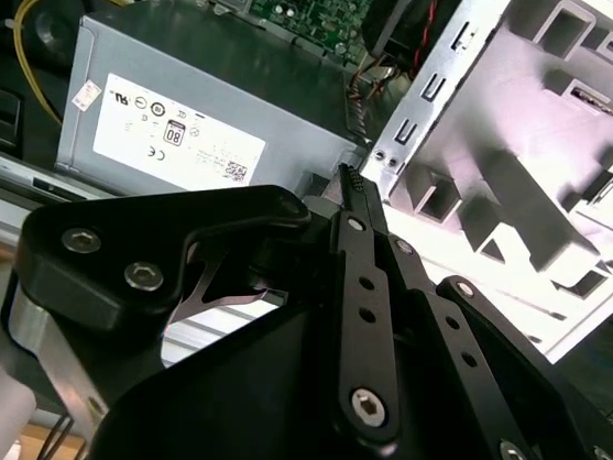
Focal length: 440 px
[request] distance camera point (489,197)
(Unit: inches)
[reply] 15.3 inches.
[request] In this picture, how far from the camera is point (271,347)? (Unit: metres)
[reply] 0.079 metres.
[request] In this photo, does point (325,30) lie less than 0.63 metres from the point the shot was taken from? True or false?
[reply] True.
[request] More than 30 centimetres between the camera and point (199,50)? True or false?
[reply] False.
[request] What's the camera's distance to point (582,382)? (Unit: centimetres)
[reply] 178.6 centimetres.
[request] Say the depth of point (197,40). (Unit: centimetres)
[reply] 22.8 centimetres.
